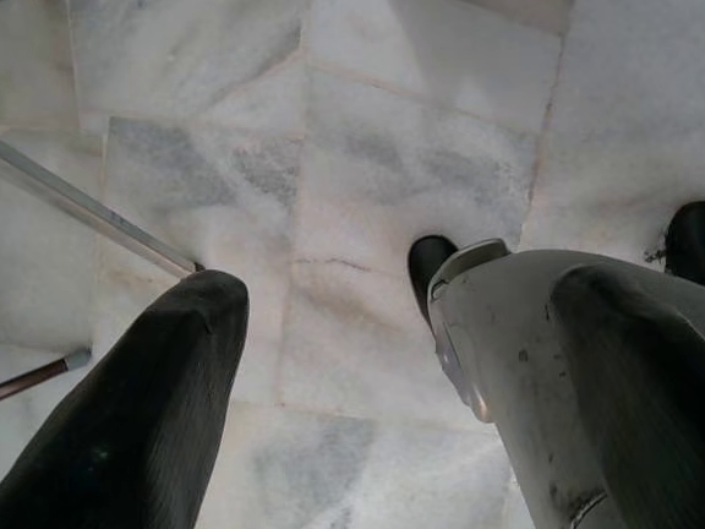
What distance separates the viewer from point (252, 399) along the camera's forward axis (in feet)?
2.135

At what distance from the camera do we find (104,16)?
622 millimetres

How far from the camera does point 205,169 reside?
62.5 centimetres

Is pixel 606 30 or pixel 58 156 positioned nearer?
pixel 606 30

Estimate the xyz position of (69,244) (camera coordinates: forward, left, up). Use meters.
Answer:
(0.661, 0.370, 0.026)

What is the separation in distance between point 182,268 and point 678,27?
0.626 meters

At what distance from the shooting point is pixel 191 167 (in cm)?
62.7

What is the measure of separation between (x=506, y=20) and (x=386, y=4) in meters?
0.139

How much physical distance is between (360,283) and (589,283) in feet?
1.730

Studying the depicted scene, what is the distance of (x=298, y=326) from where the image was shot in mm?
632

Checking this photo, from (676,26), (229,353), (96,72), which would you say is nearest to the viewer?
(229,353)

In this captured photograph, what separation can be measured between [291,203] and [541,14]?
36.1 centimetres

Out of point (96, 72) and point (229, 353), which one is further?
point (96, 72)

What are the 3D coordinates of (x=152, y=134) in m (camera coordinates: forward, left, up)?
(0.629, 0.250, 0.163)

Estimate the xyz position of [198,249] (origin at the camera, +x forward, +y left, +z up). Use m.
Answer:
(0.637, 0.193, 0.019)

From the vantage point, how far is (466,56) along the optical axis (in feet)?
1.866

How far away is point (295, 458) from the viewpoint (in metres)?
0.652

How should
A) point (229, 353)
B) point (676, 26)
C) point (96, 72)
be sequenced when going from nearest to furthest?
point (229, 353), point (676, 26), point (96, 72)

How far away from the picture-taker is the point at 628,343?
0.240 feet

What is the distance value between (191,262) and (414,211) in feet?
0.916

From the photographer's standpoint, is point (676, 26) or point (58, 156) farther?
point (58, 156)

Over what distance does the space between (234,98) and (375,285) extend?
0.940 ft

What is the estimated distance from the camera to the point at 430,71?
576 millimetres
